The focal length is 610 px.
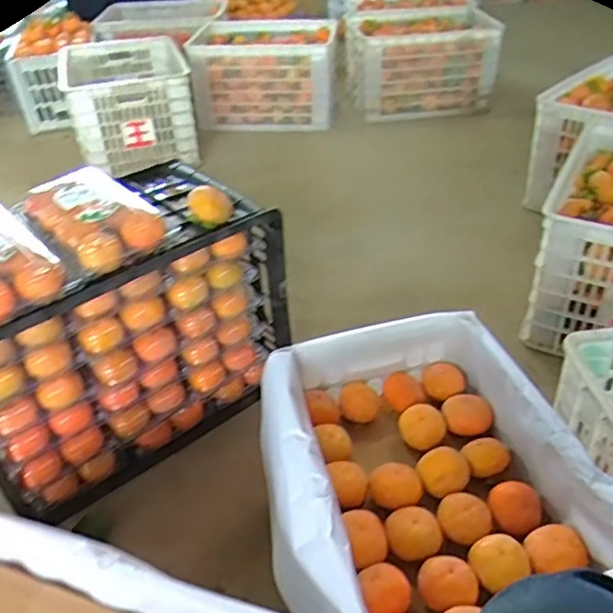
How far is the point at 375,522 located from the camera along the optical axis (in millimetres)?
659

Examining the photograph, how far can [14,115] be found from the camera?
1.902 meters

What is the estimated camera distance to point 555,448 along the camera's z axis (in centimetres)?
65.5

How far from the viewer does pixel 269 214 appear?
883 millimetres

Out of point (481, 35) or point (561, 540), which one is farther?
point (481, 35)

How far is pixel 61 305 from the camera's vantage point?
754mm

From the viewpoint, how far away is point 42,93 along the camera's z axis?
1.892 meters

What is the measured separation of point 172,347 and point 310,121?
46.49 inches

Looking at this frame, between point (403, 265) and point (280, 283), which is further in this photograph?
point (403, 265)

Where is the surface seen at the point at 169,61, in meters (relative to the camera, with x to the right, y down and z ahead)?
(-0.409, -0.733, 1.832)

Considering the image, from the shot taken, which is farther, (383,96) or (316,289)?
(383,96)

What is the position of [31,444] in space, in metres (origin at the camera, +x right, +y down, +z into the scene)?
(-0.363, 0.183, 0.810)

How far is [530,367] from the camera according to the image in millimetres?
1138

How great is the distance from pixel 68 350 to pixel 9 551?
0.263m

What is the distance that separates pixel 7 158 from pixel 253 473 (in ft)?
4.694

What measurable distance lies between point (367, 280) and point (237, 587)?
2.370ft

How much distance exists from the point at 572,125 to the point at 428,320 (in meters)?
0.712

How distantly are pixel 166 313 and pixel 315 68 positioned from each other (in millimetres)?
1124

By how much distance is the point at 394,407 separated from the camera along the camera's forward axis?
2.719 feet

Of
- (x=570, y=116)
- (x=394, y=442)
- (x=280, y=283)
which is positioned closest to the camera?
(x=394, y=442)

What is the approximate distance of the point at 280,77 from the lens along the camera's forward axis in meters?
1.778

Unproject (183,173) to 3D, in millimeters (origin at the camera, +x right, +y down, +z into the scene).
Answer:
(-204, -220, 1016)

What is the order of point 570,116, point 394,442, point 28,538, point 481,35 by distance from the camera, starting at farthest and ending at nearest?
point 481,35 > point 570,116 > point 394,442 > point 28,538
